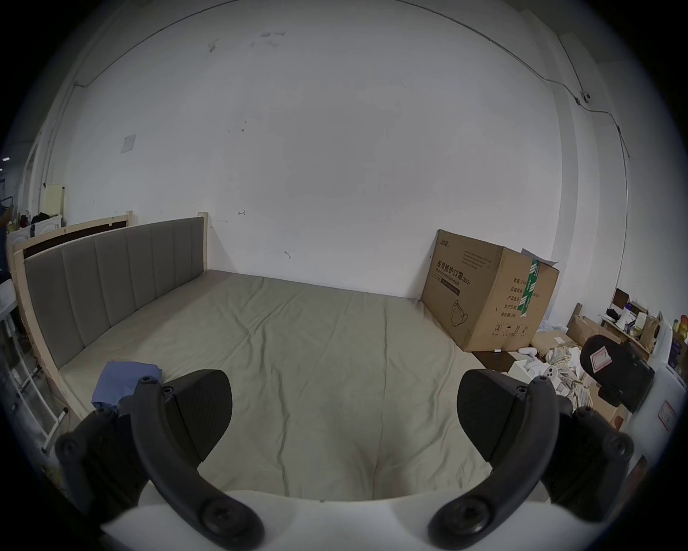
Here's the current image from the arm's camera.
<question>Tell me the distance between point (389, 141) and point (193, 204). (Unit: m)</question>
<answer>Approximately 1.338 m</answer>
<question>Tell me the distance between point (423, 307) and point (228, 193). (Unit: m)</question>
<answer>Approximately 1.429 m</answer>
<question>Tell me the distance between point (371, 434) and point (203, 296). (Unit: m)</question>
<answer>Approximately 0.919 m</answer>
